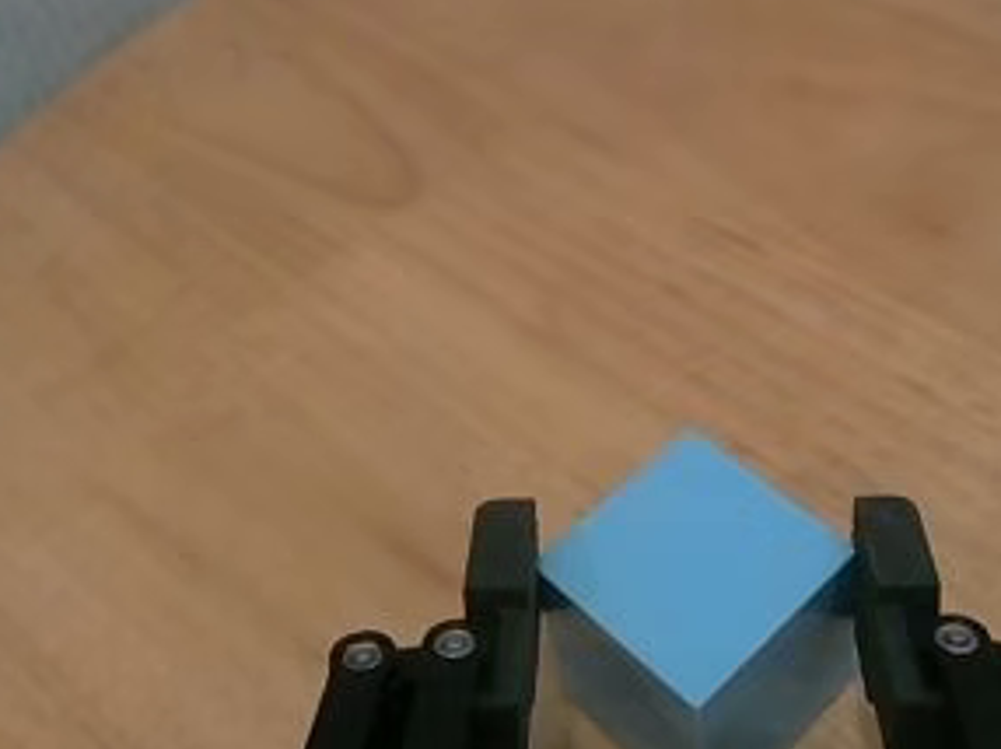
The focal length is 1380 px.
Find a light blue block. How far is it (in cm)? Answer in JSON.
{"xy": [701, 631], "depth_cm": 16.1}
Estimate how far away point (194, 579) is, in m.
0.22
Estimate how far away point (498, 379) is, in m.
0.24
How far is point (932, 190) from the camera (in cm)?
26.6
